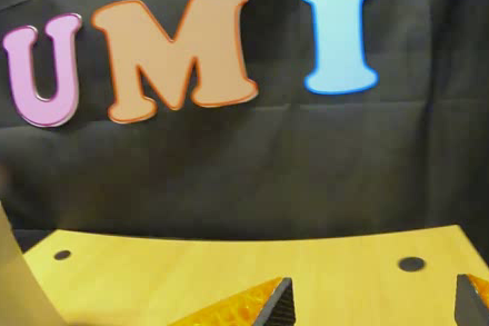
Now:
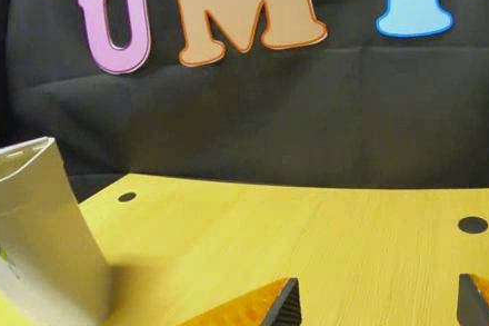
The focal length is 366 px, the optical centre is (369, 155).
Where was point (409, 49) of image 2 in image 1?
[336, 106]
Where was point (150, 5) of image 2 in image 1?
[79, 55]
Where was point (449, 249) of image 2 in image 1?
[395, 287]
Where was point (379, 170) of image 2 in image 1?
[310, 223]
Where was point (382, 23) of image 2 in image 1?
[311, 81]
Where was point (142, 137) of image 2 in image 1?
[69, 193]
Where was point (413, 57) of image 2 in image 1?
[340, 113]
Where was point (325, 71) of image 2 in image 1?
[254, 128]
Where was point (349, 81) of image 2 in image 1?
[278, 138]
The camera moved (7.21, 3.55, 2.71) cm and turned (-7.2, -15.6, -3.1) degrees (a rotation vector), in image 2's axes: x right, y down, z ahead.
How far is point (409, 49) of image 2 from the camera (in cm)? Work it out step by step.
In image 1: (336, 106)
Lens distortion: too large to triangulate
Depth ≈ 81.2 cm
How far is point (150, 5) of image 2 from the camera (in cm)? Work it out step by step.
In image 1: (79, 55)
Lens distortion: too large to triangulate
Depth ≈ 73.3 cm
